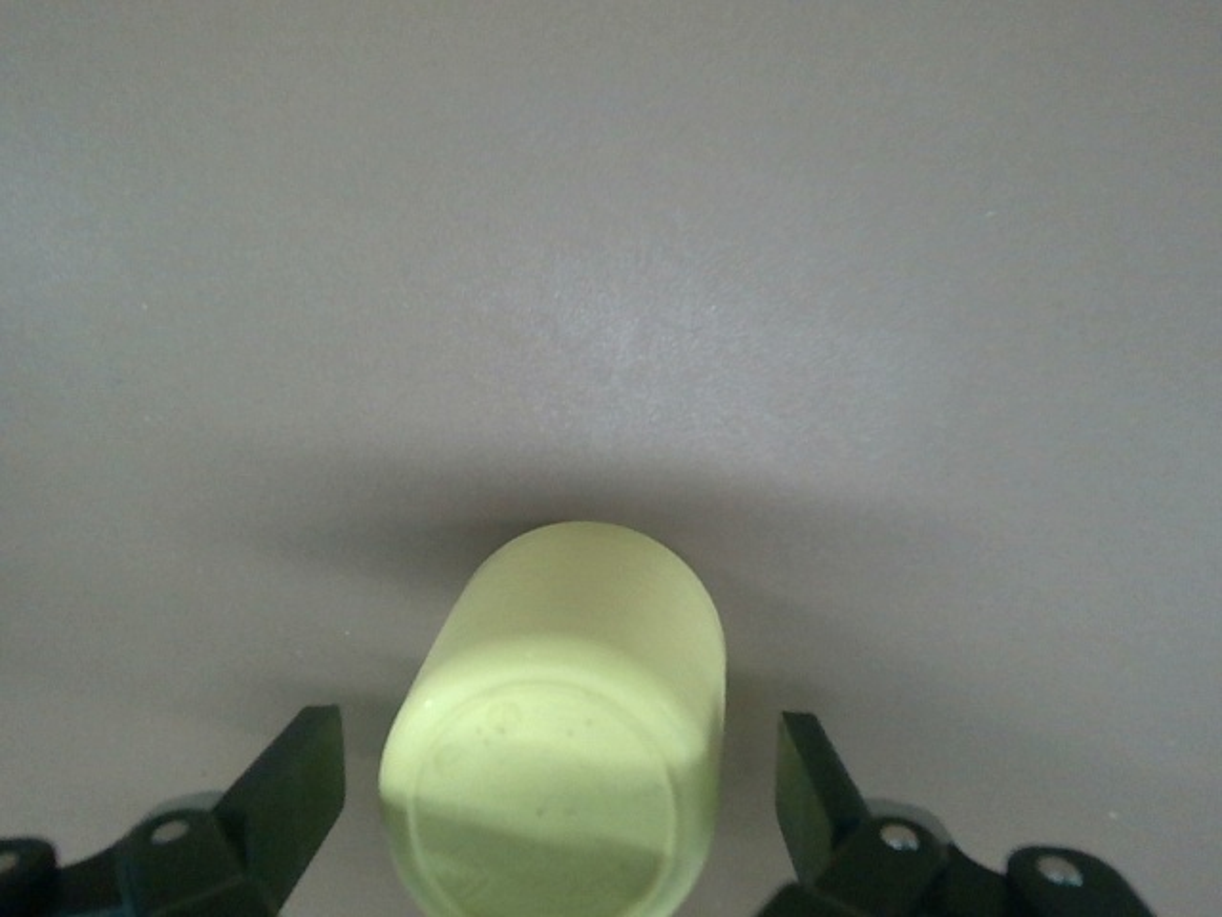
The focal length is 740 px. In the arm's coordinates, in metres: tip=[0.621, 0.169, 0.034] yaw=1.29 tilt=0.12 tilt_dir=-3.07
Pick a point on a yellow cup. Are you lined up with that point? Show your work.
Yellow cup: at (548, 778)
Where the gripper would land: (567, 730)
Gap right in the picture ~ 0.002 m
Gap up in the picture ~ 0.010 m, after correcting for the viewing angle (in raw pixels, the point is below the landing spot)
Picture right, in the arm's axes = (cos(yaw), sin(yaw)) = (cos(1.29), sin(1.29)) = (0.277, 0.961)
Picture up, in the arm's axes = (-sin(yaw), cos(yaw)) = (-0.961, 0.277)
Move = gap right * picture right + gap up * picture up = 0.002 * (0.277, 0.961) + 0.010 * (-0.961, 0.277) = (-0.009, 0.005) m
Goal = tip + move = (0.621, 0.169) + (-0.009, 0.005) = (0.612, 0.174) m
Distance to move = sqrt((-0.009)**2 + 0.005**2) = 0.010 m
Lined up (within 0.02 m)? 0.010 < 0.02, so yes
